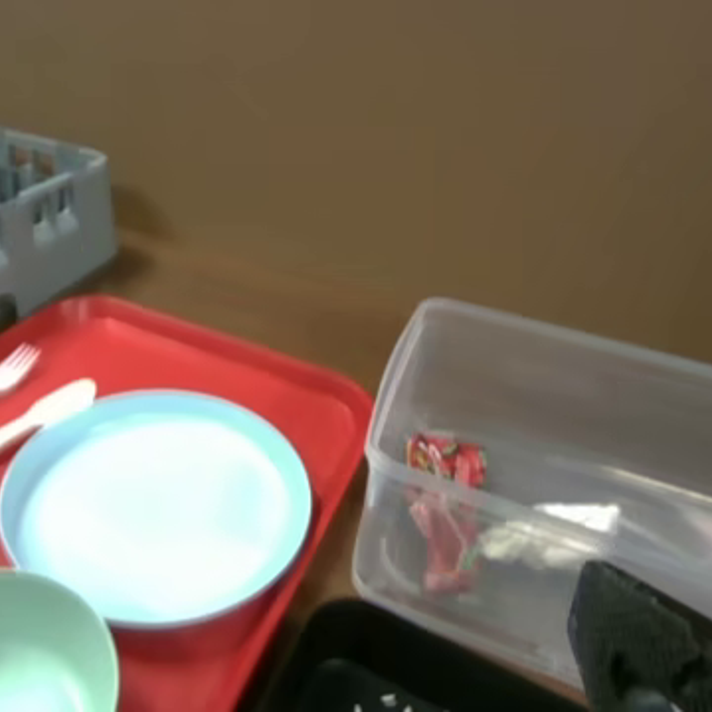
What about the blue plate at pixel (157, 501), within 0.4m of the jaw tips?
Yes.

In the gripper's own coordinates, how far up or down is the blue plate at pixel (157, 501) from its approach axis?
0.178m down.

